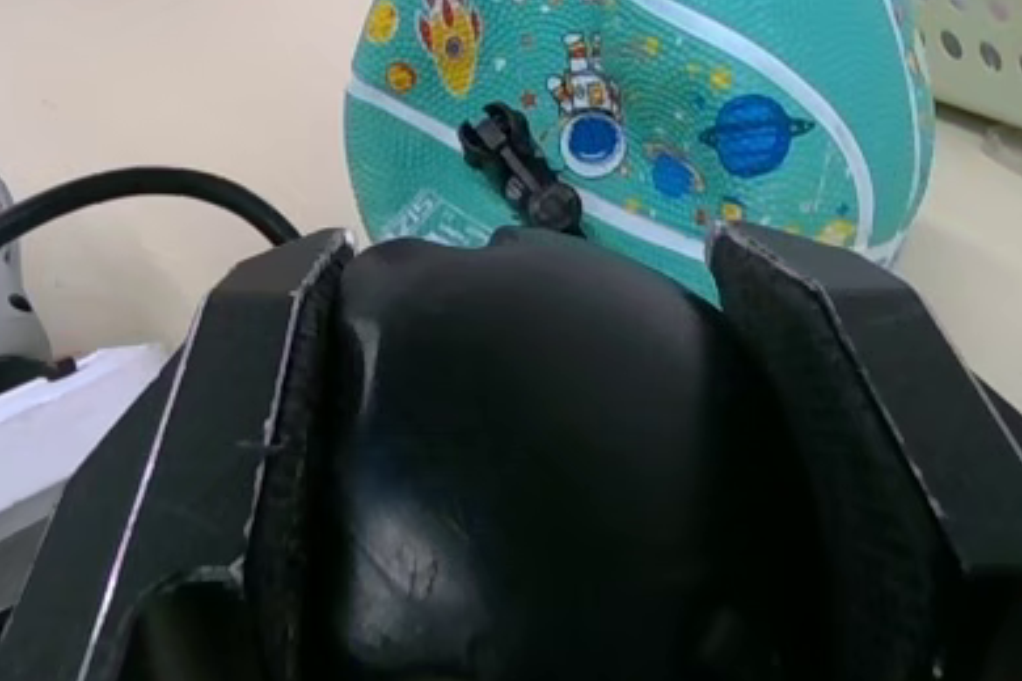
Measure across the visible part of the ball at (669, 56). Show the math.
Physical size ≈ 15.6 cm
Opposite edges: (371, 7), (932, 100)
Size in the image = √((932 - 371)² + (100 - 7)²) = 569 px
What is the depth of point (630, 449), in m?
0.070
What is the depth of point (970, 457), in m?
0.061
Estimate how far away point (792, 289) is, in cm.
7.5
